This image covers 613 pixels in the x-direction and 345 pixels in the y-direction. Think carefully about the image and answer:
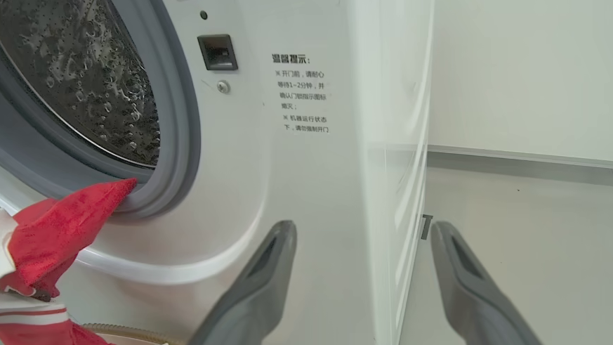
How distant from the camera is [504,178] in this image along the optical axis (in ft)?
2.817

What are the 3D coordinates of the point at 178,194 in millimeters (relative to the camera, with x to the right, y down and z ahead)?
(-118, 21, 332)

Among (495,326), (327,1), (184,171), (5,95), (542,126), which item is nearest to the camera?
(495,326)

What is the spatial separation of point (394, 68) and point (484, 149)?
2.136 ft

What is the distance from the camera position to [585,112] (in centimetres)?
69.6

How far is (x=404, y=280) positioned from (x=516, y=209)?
0.426m

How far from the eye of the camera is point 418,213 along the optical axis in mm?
663

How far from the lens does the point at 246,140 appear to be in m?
0.270

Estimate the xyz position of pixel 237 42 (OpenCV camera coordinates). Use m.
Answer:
(-0.042, -0.080, 0.233)

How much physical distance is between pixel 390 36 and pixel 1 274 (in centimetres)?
34.3

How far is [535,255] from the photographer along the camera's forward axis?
0.626 metres

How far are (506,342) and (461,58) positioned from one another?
799mm

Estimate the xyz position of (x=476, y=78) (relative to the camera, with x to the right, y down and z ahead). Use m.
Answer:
(0.373, -0.209, 0.756)

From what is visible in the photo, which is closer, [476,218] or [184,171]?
[184,171]

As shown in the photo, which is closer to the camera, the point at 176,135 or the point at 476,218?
the point at 176,135

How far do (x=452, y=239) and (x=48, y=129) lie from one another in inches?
20.15

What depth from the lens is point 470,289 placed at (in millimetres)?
79

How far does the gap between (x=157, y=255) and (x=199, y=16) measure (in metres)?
0.275

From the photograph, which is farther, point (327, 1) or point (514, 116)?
point (514, 116)

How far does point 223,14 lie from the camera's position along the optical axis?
0.227 m

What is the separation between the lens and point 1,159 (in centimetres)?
40.9

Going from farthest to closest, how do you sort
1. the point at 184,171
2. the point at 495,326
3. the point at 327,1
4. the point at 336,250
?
the point at 184,171 > the point at 336,250 > the point at 327,1 > the point at 495,326

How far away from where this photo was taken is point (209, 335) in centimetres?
6.9
